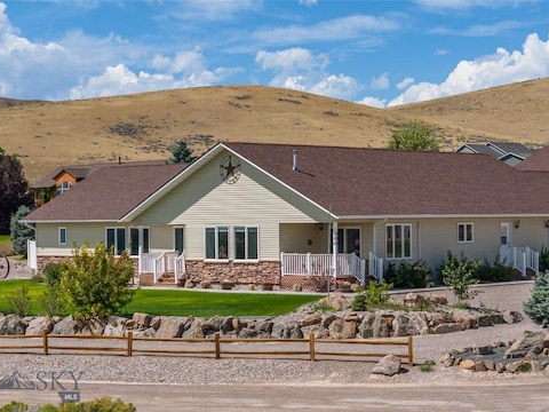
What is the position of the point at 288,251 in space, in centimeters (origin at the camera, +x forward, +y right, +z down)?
(4291, 57, 179)

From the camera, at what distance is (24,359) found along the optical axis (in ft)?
98.4

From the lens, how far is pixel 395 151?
50.1 metres

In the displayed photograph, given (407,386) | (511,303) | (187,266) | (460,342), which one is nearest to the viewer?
(407,386)

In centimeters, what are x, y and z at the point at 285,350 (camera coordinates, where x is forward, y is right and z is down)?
(2905, 29, 388)

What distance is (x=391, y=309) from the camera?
1345 inches

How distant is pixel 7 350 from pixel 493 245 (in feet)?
74.0

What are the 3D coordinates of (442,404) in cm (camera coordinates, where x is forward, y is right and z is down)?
(2236, 348, 412)

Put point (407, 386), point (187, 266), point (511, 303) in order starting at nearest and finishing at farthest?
point (407, 386), point (511, 303), point (187, 266)

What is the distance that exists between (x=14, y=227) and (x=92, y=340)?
3595cm

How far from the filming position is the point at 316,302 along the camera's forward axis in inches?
1420

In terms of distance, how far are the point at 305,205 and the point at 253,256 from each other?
3.29 meters

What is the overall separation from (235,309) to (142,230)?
13.5 metres

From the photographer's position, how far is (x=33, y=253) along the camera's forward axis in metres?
55.0

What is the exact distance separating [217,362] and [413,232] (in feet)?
55.8

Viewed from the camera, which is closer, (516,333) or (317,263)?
(516,333)

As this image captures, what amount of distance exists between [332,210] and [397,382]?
15772mm

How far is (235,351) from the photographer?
29037mm

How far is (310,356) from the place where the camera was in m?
27.8

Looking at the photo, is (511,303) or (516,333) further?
(511,303)

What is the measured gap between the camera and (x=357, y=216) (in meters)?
40.3

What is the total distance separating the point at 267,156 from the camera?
44.8 meters

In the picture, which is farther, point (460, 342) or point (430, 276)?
point (430, 276)
